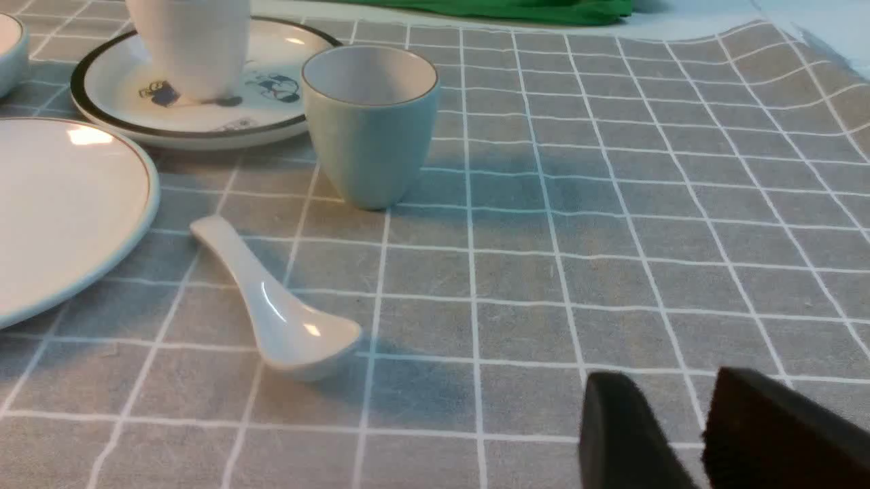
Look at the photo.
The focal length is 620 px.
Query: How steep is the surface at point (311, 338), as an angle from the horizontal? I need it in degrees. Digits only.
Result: 25
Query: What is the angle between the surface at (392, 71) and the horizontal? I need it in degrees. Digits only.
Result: 71
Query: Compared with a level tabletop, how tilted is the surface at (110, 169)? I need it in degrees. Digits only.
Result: 24
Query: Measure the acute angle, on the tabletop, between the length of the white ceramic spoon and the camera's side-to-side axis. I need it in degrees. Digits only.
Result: 46
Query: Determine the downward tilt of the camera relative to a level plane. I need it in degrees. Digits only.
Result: 41
